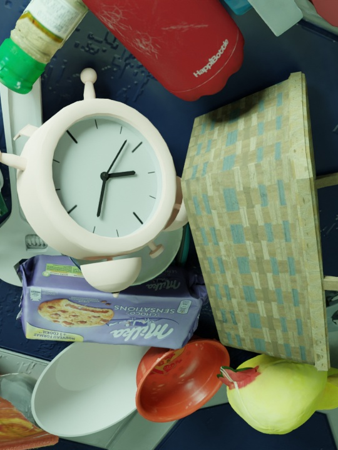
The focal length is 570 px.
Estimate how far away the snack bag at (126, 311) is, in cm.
61.6
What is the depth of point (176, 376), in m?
0.680
